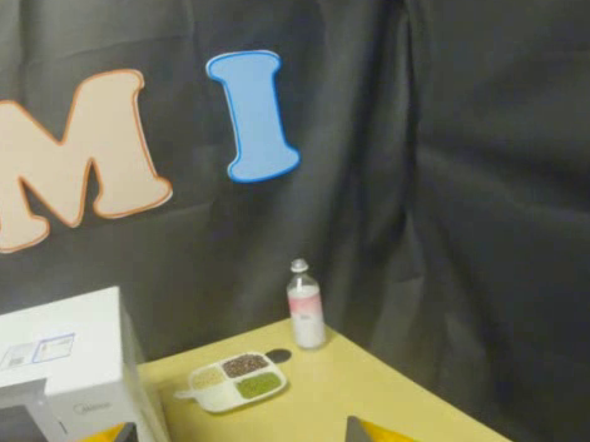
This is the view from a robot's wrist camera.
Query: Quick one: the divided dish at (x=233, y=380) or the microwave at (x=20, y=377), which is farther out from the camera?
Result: divided dish
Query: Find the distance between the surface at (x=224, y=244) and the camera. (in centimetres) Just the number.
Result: 79
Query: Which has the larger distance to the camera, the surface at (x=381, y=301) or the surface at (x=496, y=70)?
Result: surface at (x=381, y=301)
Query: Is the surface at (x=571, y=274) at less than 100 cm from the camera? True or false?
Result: True
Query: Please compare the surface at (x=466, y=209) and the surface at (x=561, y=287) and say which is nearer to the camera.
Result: surface at (x=561, y=287)
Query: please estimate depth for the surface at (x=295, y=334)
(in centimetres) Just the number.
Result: 72
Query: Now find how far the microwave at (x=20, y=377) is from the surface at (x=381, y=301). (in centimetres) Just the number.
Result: 82
